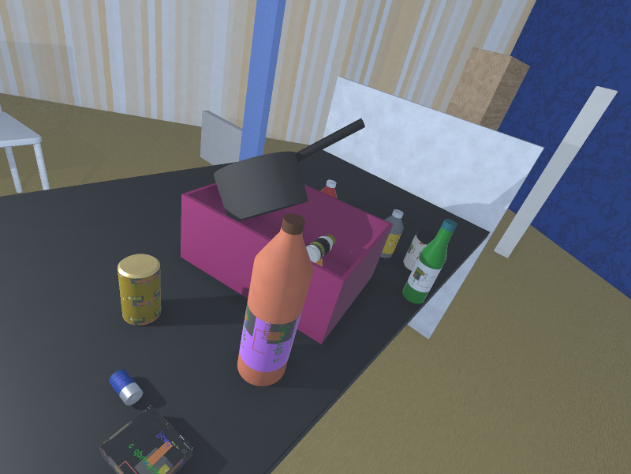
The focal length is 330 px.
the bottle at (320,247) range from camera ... 30.2 inches.
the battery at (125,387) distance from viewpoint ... 19.4 inches.
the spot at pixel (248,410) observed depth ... 21.0 inches.
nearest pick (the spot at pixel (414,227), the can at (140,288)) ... The can at (140,288).
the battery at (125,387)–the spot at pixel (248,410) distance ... 7.3 inches.
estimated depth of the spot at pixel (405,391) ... 55.5 inches.
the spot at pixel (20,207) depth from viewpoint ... 32.4 inches.
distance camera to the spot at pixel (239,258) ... 27.7 inches.
